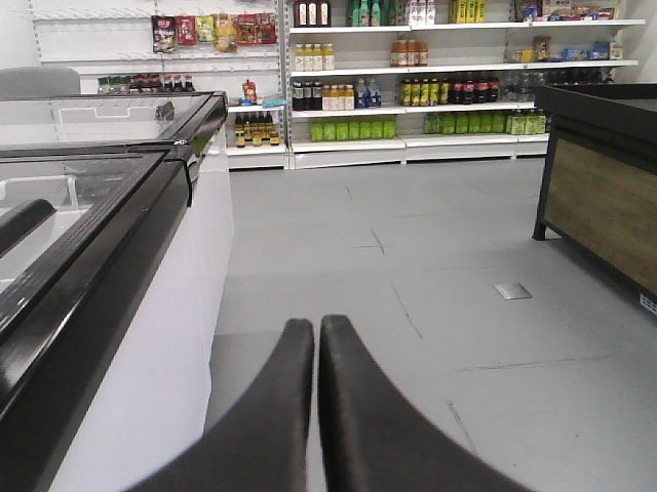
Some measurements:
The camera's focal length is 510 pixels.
Can you tell how far the spot at (170,181) is from the camera in m? About 0.73m.
please estimate depth for the spot at (318,25)
Measure in m. I'd estimate 3.75m.
What's the distance from my viewpoint to the white freezer at (176,359) in m? Estimated at 0.78m.
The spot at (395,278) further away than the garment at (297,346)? I'd need a view that shows the garment, and this one doesn't.
